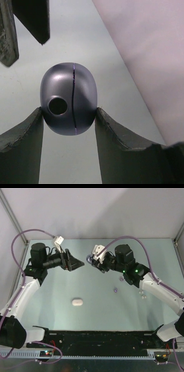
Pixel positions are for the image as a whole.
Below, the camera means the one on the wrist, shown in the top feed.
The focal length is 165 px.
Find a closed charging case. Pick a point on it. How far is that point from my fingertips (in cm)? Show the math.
Where the fingertips would meet: at (70, 111), depth ≈ 14.9 cm
Closed charging case: at (68, 99), depth ≈ 12.7 cm
Ahead = object depth − fingertip depth = 12.7 − 14.9 = -2.2 cm
Right of the fingertips ≈ -0.1 cm
Down from the fingertips ≈ -1.2 cm
Distance = √(ahead² + right² + down²) = √((-2.2)² + (-0.1)² + (-1.2)²) = 2.5 cm
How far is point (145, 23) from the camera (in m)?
0.51
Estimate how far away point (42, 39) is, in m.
0.19
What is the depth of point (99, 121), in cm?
12.1
